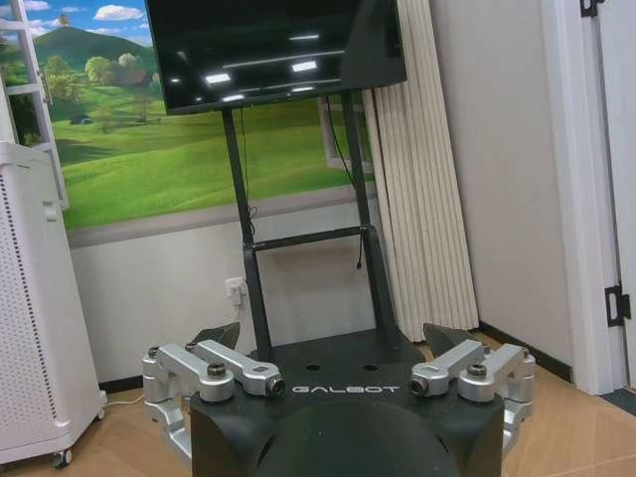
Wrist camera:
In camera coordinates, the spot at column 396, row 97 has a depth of 6 feet.
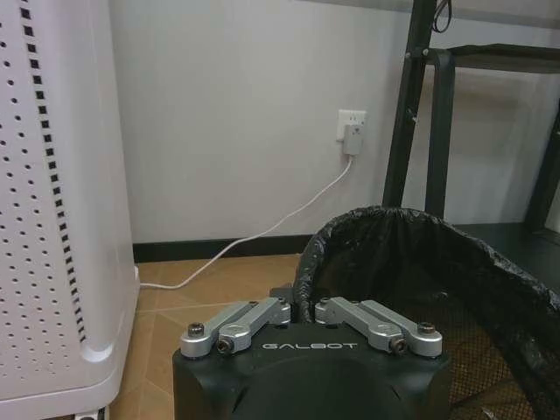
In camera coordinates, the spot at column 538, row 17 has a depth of 3 feet.
